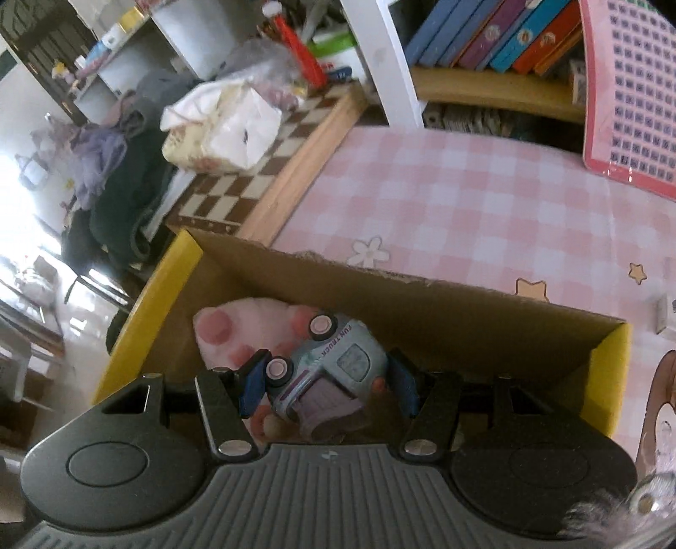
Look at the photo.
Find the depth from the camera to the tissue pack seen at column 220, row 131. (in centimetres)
28.7 centimetres

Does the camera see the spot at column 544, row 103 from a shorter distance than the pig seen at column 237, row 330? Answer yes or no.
no

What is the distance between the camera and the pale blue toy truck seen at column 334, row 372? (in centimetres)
12.2 centimetres

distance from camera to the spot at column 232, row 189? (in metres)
0.326 metres

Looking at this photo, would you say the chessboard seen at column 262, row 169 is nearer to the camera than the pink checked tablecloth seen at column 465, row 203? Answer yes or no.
no

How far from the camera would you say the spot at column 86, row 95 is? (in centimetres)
78.7 centimetres

